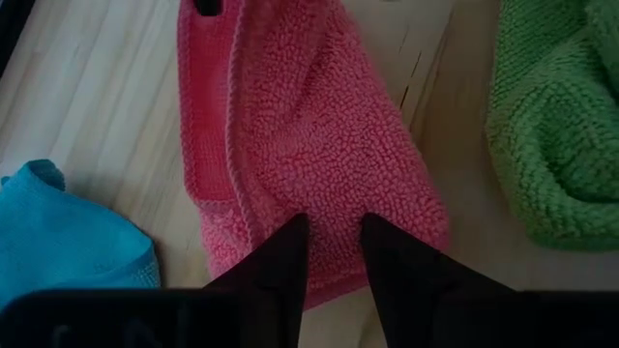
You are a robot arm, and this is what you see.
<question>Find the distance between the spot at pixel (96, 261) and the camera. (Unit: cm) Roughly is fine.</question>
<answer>~16cm.</answer>
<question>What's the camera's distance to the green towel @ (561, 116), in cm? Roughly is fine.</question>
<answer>~8cm.</answer>
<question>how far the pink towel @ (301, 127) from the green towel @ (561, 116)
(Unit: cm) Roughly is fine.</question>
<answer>~8cm.</answer>
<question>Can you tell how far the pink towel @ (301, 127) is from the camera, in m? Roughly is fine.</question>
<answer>~0.11m.</answer>
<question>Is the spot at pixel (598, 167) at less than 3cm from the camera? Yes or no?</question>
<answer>No.</answer>
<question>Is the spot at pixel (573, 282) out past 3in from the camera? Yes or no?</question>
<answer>Yes.</answer>
